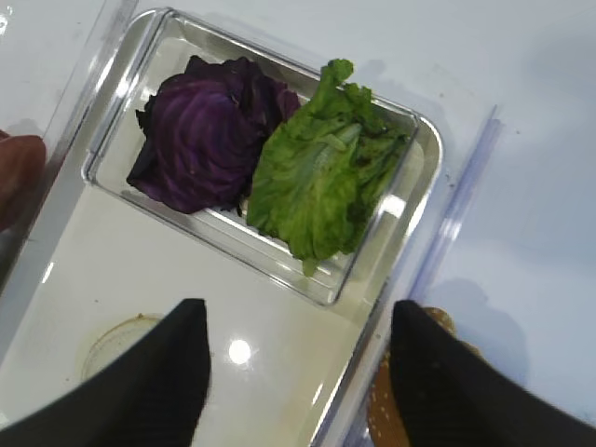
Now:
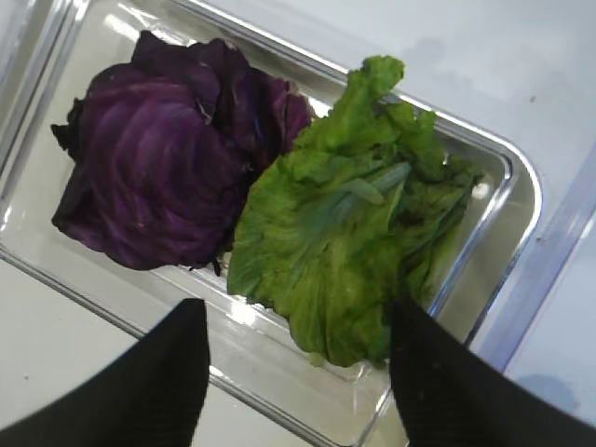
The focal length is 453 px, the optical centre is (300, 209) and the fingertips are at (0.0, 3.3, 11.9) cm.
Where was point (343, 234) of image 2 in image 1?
[323, 176]
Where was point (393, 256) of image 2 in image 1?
[353, 183]
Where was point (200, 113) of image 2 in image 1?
[232, 100]
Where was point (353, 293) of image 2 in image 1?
[330, 212]
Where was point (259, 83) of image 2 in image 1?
[268, 85]
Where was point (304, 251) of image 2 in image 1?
[298, 189]
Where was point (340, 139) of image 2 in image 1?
[318, 107]
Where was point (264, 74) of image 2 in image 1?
[272, 79]
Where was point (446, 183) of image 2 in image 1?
[383, 136]
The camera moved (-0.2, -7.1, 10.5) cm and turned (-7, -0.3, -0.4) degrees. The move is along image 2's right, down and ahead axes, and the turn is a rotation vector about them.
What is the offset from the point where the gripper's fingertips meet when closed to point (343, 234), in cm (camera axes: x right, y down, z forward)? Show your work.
In image 1: (323, 176)
Lens distortion: small
Corrected for the turn = (323, 176) rotated by (7, 0.3, 0.4) degrees = (326, 120)
Shift in y = 120 - 234 = -114 px
Pixels from centre = 120 - 209 = -89 px
Depth = (focal length * move down - pixels from centre * move ahead) / shift = (453 * (-7.1) - (-89) * 10.5) / (-114) = (-3216.3 - (-934.5)) / (-114) = -2281.8 / (-114) = 20.0 cm
Right of the camera = (x - centre x) * depth / focal length = (343 - 300) * 20.0 / 453 = 1.9 cm
Down from the camera = (y - centre y) * depth / focal length = (234 - 209) * 20.0 / 453 = 1.1 cm
Offset = (right, down, depth) - fingertips = (1.9, 1.1, 20.0) - (0.0, 3.3, 11.9) = (1.9, -2.2, 8.1) cm
If I closed now, would that point be between the fingertips? no
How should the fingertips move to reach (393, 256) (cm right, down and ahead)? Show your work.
In image 1: (353, 183)
Lens distortion: small
Corrected for the turn = (353, 183) rotated by (7, 0.3, 0.4) degrees = (357, 127)
Shift in y = 127 - 256 = -129 px
Pixels from centre = 127 - 209 = -82 px
Depth = (focal length * move down - pixels from centre * move ahead) / shift = (453 * (-7.1) - (-82) * 10.5) / (-129) = (-3216.3 - (-861)) / (-129) = -2355.3 / (-129) = 18.3 cm
Right of the camera = (x - centre x) * depth / focal length = (393 - 300) * 18.3 / 453 = 3.8 cm
Down from the camera = (y - centre y) * depth / focal length = (256 - 209) * 18.3 / 453 = 1.9 cm
Offset = (right, down, depth) - fingertips = (3.8, 1.9, 18.3) - (0.0, 3.3, 11.9) = (3.8, -1.4, 6.4) cm
If I closed now, would that point be between the fingertips? no
